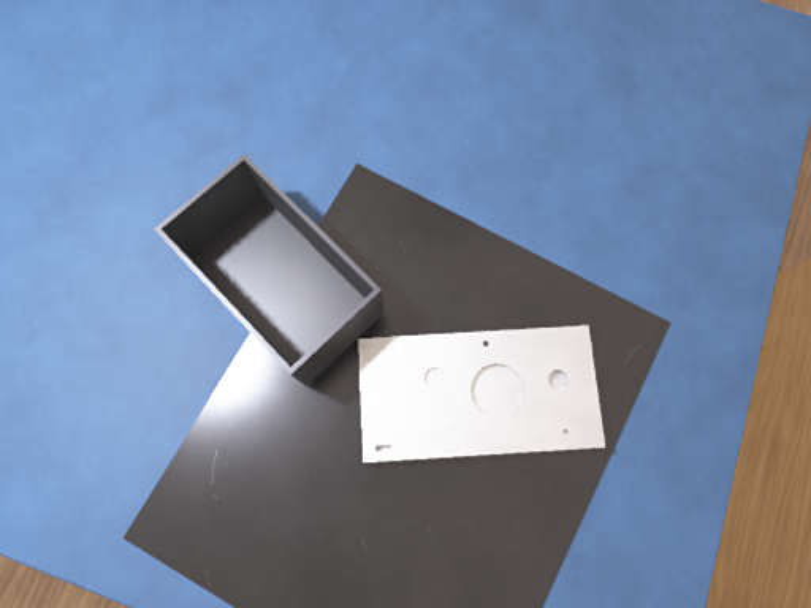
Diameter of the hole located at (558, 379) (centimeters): 1.6
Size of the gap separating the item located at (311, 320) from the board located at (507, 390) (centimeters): 0.4
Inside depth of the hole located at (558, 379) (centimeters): 0.9
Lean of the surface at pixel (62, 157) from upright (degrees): 90
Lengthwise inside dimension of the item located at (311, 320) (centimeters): 15.0
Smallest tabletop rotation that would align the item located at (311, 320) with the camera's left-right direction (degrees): 46
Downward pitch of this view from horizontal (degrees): 76
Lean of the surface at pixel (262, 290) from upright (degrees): 90
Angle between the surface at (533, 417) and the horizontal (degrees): 0
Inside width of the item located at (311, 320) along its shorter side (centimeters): 8.4
